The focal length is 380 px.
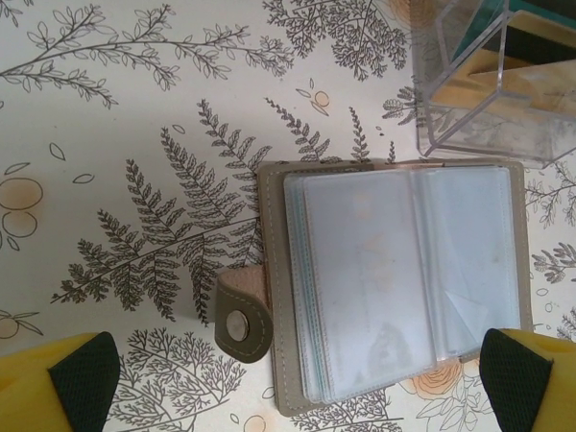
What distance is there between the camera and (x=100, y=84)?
0.136 m

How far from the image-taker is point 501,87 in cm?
16.7

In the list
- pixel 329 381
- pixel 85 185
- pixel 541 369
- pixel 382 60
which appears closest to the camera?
pixel 541 369

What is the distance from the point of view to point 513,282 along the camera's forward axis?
20.4 centimetres

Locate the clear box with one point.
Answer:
(499, 87)

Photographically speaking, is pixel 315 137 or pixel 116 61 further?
pixel 315 137

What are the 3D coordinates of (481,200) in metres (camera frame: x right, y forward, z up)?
(0.104, 0.198, 0.009)

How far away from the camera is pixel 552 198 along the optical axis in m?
0.239

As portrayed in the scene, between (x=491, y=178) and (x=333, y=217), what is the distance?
0.342 ft

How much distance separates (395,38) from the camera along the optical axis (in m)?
0.195

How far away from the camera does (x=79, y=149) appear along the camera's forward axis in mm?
132

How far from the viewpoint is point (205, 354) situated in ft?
0.471

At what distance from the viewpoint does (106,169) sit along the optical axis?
0.135 metres

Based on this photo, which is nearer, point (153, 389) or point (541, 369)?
point (541, 369)

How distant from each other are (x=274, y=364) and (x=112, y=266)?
0.073m

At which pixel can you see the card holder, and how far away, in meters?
(394, 279), 0.171 meters

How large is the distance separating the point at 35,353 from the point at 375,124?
0.533ft

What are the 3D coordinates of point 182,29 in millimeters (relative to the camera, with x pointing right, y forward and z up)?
(-43, 150, 76)

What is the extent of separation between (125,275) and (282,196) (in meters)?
0.068
